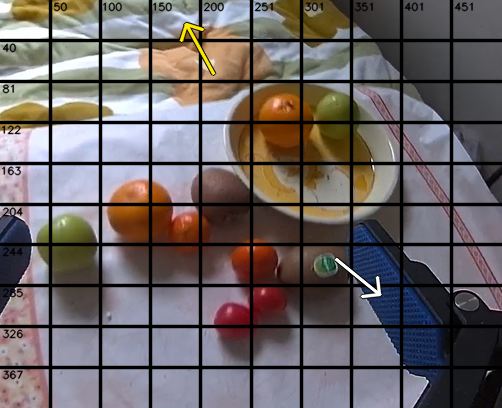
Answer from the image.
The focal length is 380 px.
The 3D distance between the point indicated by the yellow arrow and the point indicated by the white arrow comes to 84 cm.
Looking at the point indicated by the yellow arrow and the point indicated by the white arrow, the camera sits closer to the point indicated by the white arrow.
